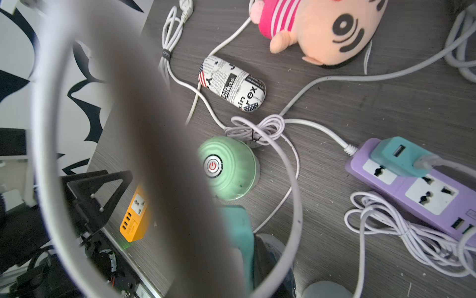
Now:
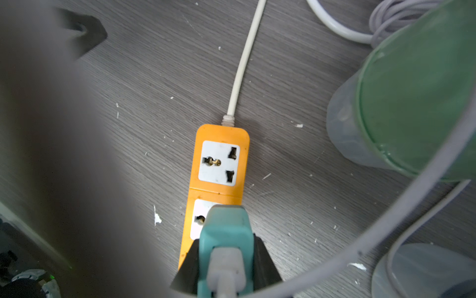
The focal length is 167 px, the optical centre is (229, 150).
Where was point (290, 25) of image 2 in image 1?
[208, 128]
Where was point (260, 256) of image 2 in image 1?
on the gripper
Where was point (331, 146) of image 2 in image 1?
hidden
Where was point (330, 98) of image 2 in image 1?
hidden
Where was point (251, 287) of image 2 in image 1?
on the gripper
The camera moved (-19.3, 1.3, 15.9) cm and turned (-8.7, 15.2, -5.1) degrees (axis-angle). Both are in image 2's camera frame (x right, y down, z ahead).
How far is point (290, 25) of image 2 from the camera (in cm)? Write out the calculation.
Match in image 1: (208, 128)
Lens distortion: small, but non-square pixels can throw off triangulation
Depth ~ 16.7 cm
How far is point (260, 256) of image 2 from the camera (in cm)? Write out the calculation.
Match in image 1: it moves with the camera, so can't triangulate
Depth ~ 7.7 cm
